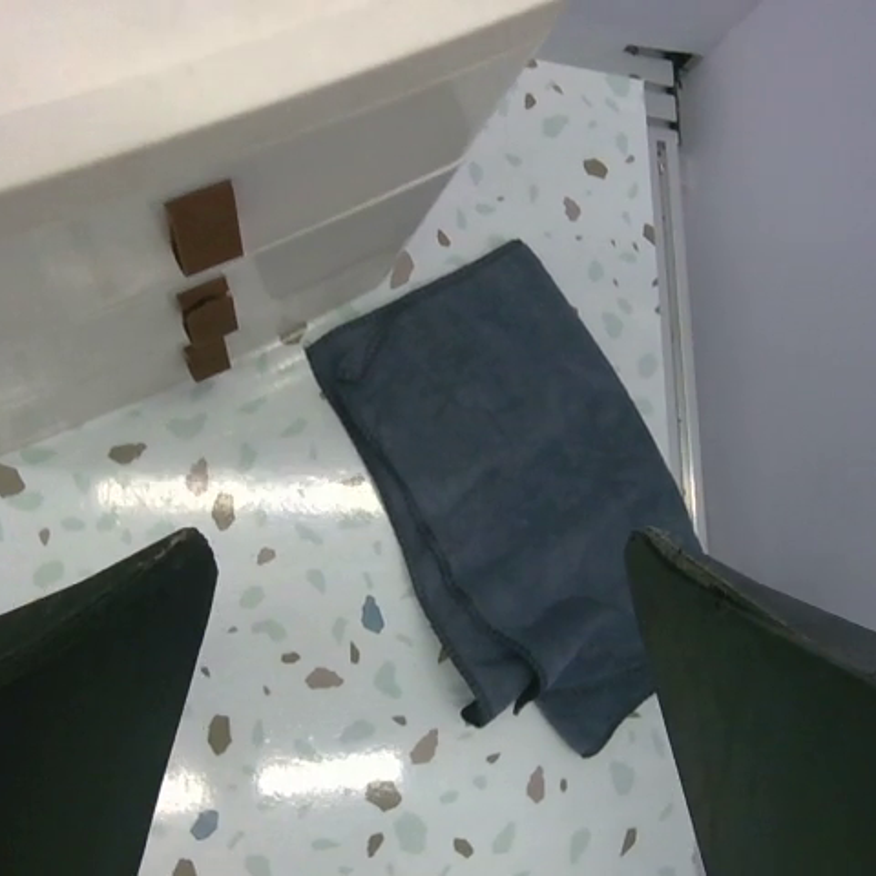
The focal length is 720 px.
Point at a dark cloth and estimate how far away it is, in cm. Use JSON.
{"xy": [500, 475], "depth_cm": 43.0}
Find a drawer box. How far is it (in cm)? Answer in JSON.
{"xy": [101, 219], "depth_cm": 18.9}
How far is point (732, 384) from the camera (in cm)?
51.4
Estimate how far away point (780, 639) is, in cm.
8.6
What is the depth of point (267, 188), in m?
0.22
